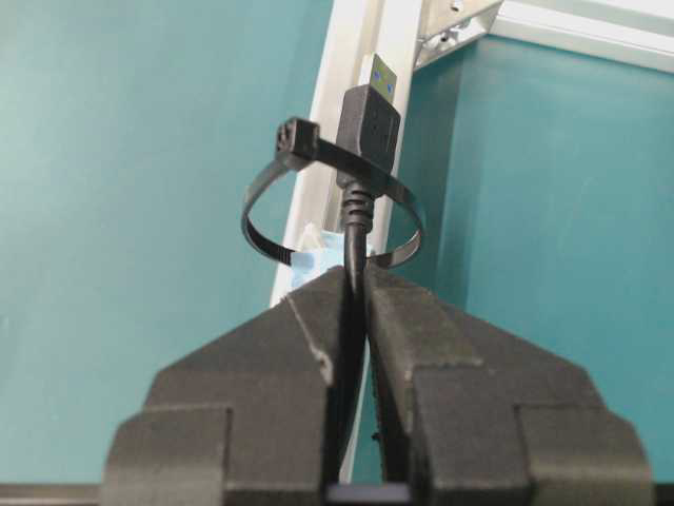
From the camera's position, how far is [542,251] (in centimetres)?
23.1

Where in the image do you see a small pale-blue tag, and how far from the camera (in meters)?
(322,253), 0.180 meters

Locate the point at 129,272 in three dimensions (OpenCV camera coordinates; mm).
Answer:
(-64, 3, 214)

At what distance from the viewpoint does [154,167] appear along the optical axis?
22.9 centimetres

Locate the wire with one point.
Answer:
(356, 227)

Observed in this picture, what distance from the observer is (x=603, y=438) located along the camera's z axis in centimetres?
7.9

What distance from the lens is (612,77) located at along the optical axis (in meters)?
0.264

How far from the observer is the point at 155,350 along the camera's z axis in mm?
205

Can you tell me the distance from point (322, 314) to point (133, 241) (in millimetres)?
119

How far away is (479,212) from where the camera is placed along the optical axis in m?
0.235

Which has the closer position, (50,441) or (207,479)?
(207,479)

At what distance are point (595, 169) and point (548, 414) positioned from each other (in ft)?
0.616

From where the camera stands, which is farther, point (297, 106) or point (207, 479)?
point (297, 106)

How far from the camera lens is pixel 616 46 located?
259mm

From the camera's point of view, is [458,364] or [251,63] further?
[251,63]

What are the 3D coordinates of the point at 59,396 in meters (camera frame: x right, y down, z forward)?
(-0.078, 0.038, 0.196)

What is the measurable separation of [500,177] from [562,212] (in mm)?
25

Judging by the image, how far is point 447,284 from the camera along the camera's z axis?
223 millimetres

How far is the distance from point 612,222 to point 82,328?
0.179 meters
